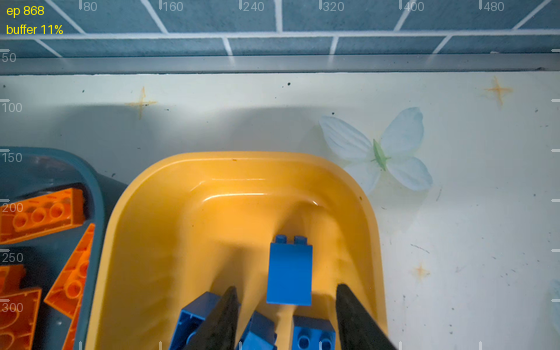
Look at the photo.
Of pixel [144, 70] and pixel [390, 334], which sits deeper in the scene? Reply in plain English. It would be pixel [144, 70].
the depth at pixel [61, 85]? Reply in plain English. It's 21.5 cm away.
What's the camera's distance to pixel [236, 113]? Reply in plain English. 20.6 cm, roughly.
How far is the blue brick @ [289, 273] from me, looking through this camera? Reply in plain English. About 14.2 cm.
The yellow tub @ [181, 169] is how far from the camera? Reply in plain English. Its depth is about 13.4 cm.
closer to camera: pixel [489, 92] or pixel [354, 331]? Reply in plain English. Pixel [354, 331] is closer to the camera.
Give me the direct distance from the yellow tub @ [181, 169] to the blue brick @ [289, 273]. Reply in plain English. Around 10.1 cm, point to point.
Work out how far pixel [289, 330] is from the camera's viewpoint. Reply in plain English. 16.4 cm from the camera.
